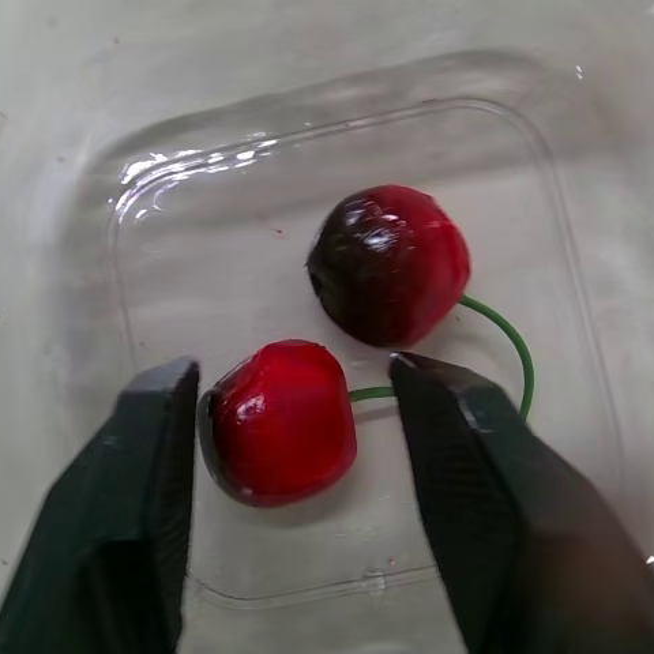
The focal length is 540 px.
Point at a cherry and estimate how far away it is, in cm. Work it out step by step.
Location: (388, 259)
Endpoints: (332, 318), (441, 209)
Size in the image = sqrt((441 - 332)^2 + (318 - 209)^2) = 154 px
Physical size: about 3.1 cm
Distance from the camera = focal length * physical size / size in the image = 540 * 3.1 / 154 = 10.9 cm
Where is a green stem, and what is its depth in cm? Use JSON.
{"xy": [376, 391], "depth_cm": 11.9}
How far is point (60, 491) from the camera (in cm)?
6.4
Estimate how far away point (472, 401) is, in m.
0.072
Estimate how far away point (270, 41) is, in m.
0.123
